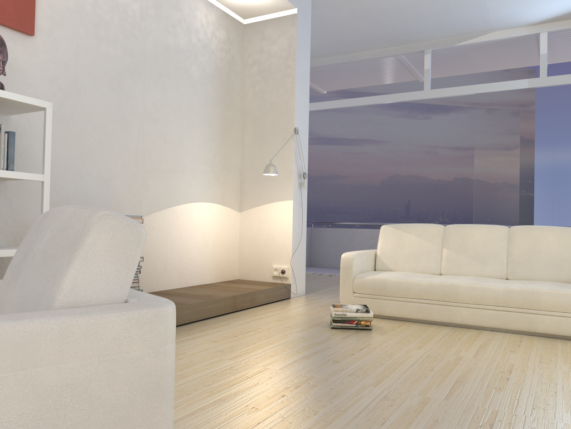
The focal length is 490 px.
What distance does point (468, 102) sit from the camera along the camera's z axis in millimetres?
13401

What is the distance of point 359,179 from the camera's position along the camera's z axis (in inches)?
485

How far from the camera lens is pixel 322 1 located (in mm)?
6114

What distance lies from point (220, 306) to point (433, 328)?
180cm

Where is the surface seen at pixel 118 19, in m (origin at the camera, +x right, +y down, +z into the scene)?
(-1.42, -1.65, 4.21)

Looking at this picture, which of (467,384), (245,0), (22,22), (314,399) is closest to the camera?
(314,399)

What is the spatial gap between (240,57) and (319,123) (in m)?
6.50

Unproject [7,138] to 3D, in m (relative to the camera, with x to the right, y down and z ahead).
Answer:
(-1.68, -0.46, 2.98)

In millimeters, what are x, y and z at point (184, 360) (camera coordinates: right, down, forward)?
(-597, 860, 2918)

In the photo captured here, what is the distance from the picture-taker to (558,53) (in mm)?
7508

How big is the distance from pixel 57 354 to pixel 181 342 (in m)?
2.25

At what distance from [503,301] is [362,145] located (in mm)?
8800

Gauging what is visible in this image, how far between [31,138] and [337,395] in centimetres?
275

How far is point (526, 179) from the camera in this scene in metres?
6.71

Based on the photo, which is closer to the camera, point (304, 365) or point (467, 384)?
point (467, 384)

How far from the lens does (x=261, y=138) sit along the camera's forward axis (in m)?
5.71

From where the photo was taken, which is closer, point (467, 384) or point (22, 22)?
point (467, 384)

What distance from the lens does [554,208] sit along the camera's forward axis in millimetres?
6536

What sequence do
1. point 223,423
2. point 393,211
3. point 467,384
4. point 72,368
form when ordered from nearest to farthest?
1. point 72,368
2. point 223,423
3. point 467,384
4. point 393,211

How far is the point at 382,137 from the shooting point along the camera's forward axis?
1246 centimetres

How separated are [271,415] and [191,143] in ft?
11.4

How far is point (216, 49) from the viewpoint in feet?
17.7

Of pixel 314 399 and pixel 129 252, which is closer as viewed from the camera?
pixel 129 252
